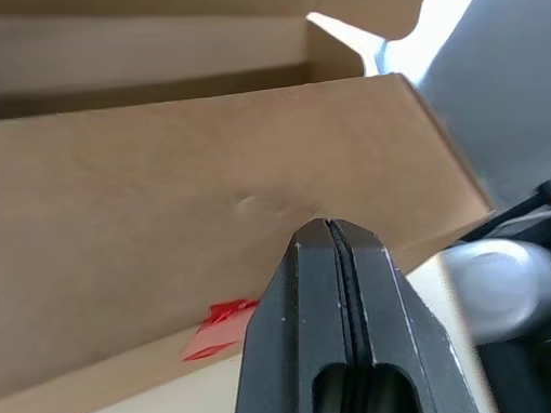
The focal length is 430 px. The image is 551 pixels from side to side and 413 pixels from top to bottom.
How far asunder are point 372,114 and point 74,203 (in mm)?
88

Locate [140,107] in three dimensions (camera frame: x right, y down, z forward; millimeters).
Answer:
(-35, -26, 114)

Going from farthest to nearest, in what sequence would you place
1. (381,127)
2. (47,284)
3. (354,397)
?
(381,127) → (47,284) → (354,397)

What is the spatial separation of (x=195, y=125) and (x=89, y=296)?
0.049 m

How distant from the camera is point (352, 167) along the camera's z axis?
0.386 ft

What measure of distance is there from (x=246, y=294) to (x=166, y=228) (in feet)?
0.077

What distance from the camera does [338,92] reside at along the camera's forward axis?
0.136m

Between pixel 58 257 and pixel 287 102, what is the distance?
0.074 m

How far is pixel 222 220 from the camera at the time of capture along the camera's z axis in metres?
0.102

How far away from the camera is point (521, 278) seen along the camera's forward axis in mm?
344

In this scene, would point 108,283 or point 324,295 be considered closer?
point 324,295

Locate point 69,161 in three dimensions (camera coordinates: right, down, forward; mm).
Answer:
(-48, -10, 101)

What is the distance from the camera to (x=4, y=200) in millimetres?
94

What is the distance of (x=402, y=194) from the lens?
0.119m

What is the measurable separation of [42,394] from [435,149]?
119 mm

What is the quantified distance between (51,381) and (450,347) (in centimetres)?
7.2

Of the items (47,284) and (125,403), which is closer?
(47,284)

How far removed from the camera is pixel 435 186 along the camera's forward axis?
0.404 feet

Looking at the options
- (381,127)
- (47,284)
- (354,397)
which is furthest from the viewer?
(381,127)

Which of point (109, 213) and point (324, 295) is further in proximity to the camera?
point (109, 213)

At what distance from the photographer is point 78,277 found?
9.0 cm

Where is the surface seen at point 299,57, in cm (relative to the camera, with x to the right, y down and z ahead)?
(1.2, -7.7, 22.1)

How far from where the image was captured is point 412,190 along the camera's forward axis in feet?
0.394
